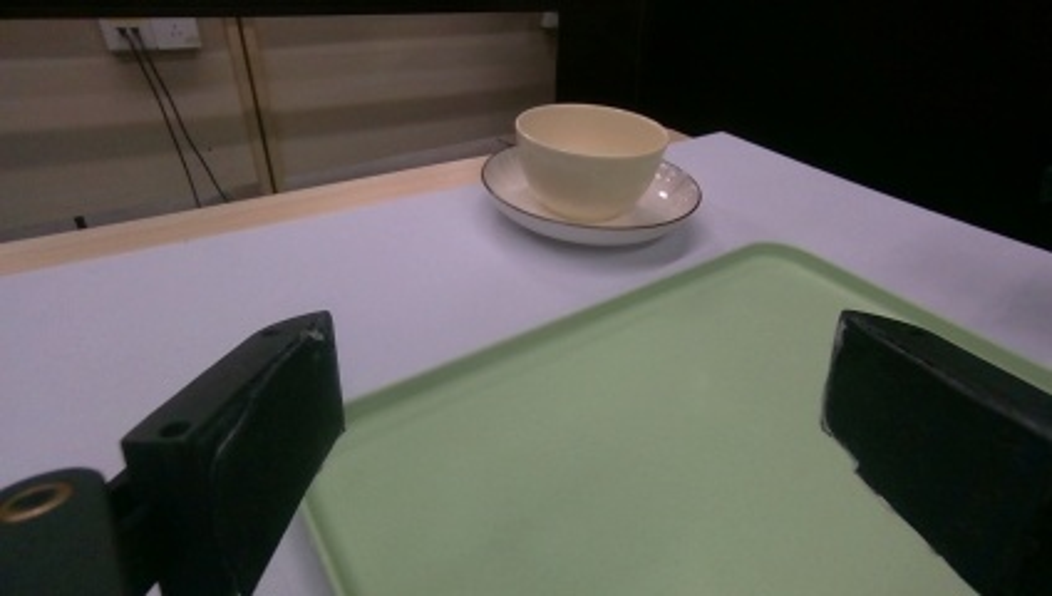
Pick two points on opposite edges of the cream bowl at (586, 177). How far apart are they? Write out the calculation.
Real size ≈ 10.0 cm
Edge pixels: (522, 163), (658, 163)
Size in pixels = 658 - 522 = 136 px
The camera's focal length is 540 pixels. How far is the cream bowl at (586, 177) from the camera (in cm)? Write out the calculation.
Depth = focal length × real size / size in pixels = 540 × 10.0 / 136 = 39.7 cm
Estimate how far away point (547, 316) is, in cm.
34.1
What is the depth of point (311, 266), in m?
0.37
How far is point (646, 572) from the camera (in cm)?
20.7
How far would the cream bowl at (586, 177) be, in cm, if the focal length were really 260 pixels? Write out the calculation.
Depth = focal length × real size / size in pixels = 260 × 10.0 / 136 = 19.1 cm
